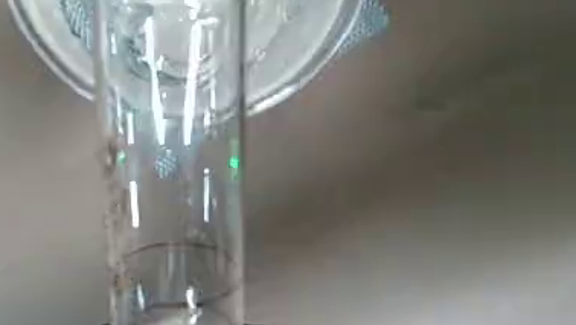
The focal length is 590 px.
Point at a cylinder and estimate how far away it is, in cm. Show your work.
Position in the image: (168, 246)
Opposite edges: (108, 253), (243, 253)
Span in pixels = 243 - 108 = 135 px
Physical span ≈ 3.0 cm
Distance = focal length · physical span / span in pixels = 590 · 3.0 / 135 = 13.1 cm
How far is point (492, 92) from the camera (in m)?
0.410
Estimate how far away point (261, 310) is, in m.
0.426
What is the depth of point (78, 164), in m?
0.396
